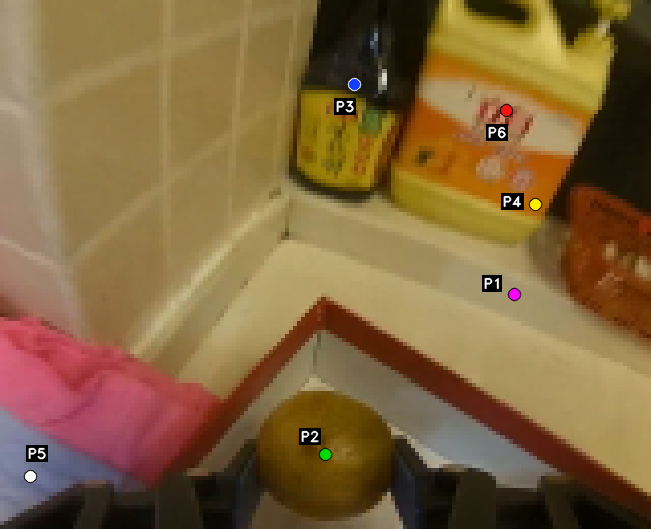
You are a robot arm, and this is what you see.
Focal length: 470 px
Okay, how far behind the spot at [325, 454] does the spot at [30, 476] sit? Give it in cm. 7.4 centimeters.
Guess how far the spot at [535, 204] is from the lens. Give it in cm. 37.9 centimeters.
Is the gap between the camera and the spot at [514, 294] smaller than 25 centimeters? No.
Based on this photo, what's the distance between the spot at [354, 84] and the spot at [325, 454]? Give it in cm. 30.3 centimeters.
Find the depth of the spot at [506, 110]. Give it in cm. 33.4 centimeters.
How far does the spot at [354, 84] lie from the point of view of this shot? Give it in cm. 35.1 centimeters.
